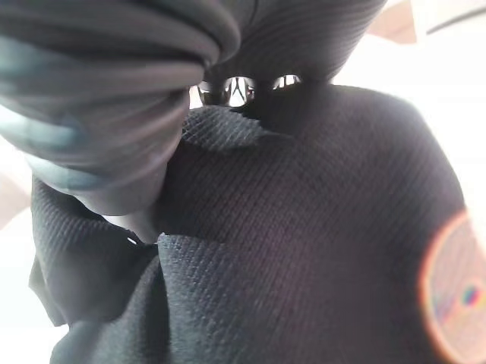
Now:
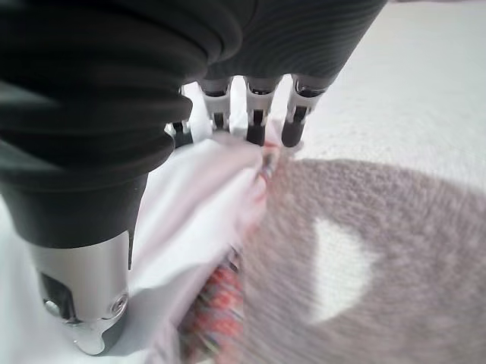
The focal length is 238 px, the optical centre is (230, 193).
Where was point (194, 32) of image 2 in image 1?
on the gripper
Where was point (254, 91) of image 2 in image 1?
on the gripper
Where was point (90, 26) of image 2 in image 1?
on the gripper
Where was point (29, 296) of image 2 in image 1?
out of view
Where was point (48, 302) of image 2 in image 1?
out of view
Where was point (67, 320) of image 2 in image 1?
out of view
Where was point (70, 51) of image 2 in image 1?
on the gripper
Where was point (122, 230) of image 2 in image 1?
on the gripper
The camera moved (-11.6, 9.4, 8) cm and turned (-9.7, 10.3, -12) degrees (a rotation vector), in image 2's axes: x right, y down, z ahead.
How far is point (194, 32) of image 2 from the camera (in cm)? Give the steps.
In image 1: it moves with the camera, so can't triangulate
Estimated depth ~ 5.6 cm
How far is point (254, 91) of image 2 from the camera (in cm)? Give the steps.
In image 1: it moves with the camera, so can't triangulate
Estimated depth ~ 12.8 cm
